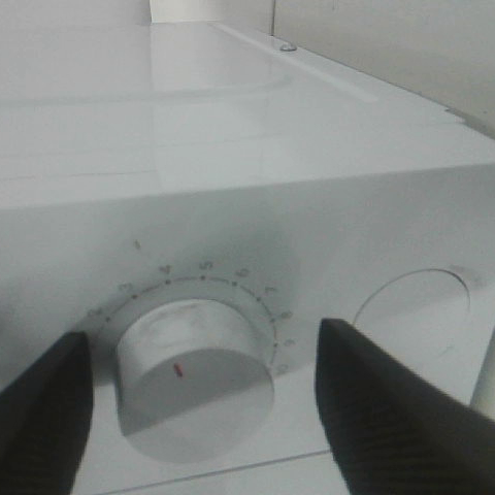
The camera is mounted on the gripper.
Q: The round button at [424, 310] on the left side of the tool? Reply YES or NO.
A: NO.
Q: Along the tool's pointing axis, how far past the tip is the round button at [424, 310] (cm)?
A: 2.0 centimeters.
